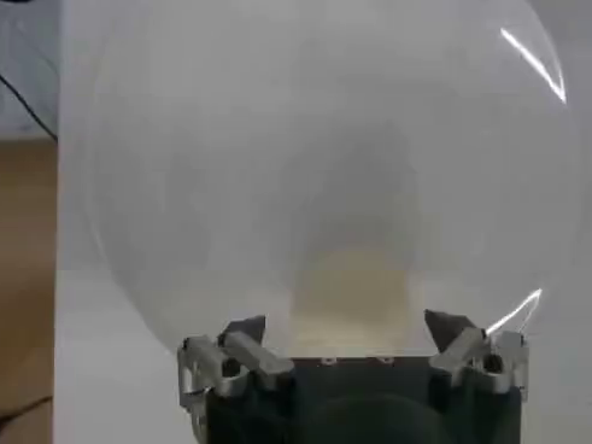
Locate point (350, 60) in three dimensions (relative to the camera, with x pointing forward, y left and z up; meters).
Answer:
(0.253, -0.036, 0.104)

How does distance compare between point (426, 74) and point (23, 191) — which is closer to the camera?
point (426, 74)

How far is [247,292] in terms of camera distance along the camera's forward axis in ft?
0.842

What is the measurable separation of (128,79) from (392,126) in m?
0.162

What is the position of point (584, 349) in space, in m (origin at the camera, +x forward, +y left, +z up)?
(0.284, -0.225, -0.099)

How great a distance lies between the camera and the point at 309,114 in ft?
0.835

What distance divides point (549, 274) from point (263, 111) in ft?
0.747

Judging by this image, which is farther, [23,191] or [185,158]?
[23,191]

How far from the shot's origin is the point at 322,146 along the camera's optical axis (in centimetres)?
25.7

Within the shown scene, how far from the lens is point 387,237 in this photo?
263mm

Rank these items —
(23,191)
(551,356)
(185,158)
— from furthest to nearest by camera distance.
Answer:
1. (23,191)
2. (551,356)
3. (185,158)

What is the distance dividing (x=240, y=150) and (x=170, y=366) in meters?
0.145

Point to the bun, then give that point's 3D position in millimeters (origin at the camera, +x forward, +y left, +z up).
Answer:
[349,287], at (261, -36, -44)

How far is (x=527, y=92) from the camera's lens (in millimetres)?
253

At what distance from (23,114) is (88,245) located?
65.0cm

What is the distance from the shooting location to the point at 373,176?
0.855 ft

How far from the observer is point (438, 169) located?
0.263m

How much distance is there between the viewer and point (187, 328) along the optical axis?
0.829 feet
